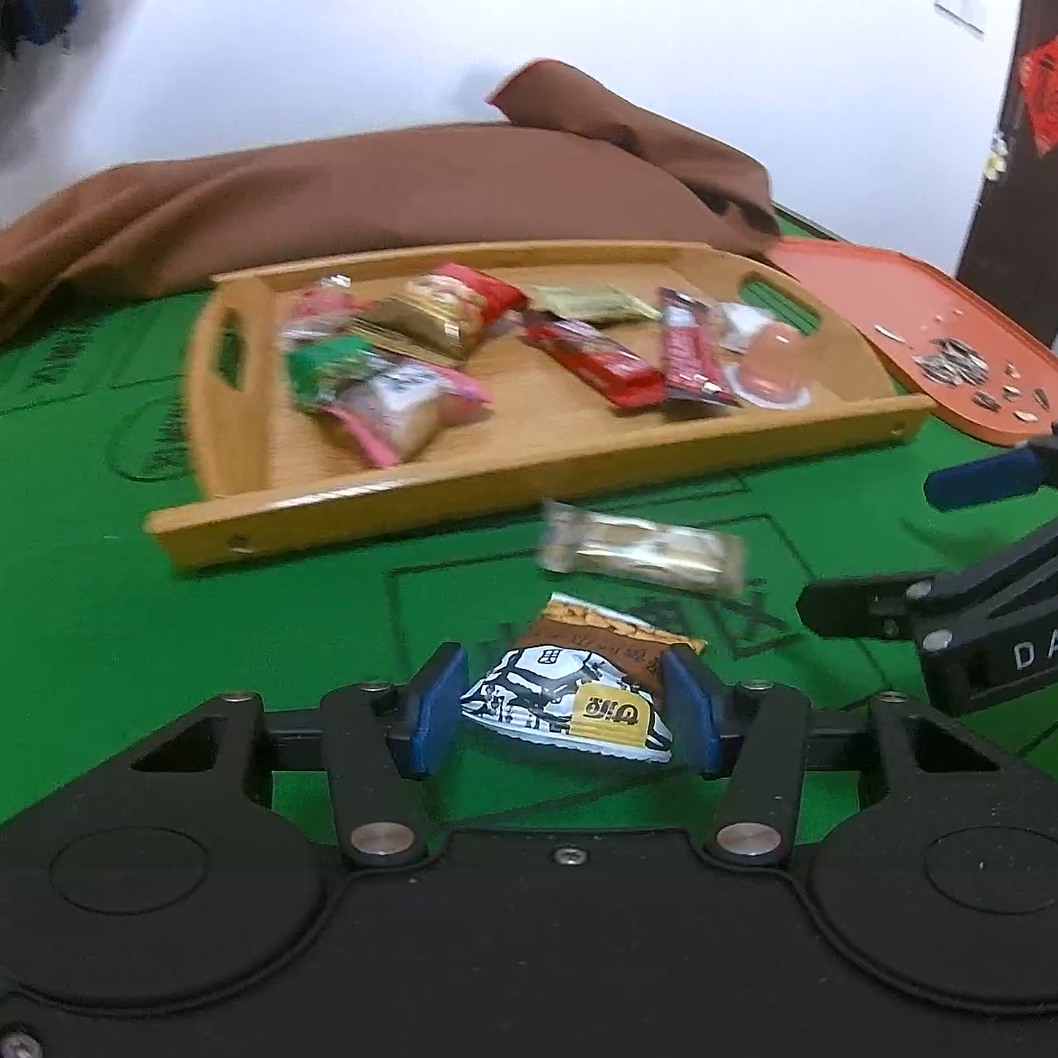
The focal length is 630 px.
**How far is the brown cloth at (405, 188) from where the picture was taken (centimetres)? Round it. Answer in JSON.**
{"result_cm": 43}

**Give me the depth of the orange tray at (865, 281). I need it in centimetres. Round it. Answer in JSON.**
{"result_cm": 54}

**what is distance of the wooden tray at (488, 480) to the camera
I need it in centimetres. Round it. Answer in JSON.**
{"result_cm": 22}

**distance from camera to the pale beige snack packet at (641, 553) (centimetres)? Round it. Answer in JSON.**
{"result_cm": 21}

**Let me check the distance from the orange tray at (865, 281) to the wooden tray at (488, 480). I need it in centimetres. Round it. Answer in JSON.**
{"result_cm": 50}

